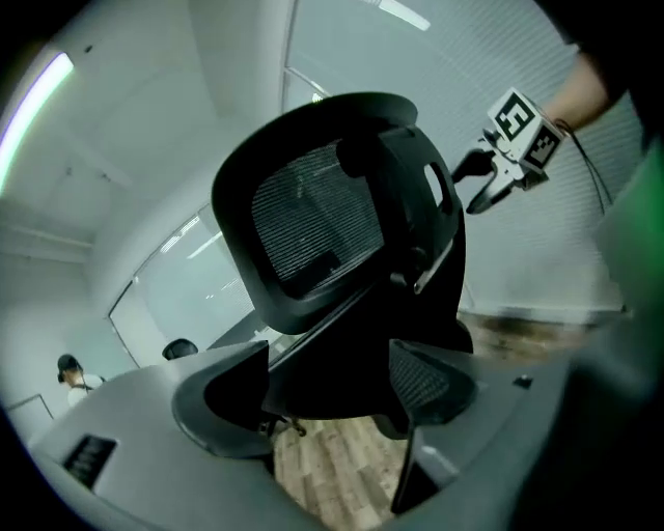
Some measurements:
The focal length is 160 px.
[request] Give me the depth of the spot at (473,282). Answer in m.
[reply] 0.839 metres
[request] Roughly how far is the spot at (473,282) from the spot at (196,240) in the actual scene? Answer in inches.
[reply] 106.3 inches
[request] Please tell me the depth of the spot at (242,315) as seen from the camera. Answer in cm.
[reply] 161.2 centimetres
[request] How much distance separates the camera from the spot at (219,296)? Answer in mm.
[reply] 1560 millimetres
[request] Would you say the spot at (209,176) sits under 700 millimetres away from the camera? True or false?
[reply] false
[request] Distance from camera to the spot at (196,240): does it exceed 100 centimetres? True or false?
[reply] true
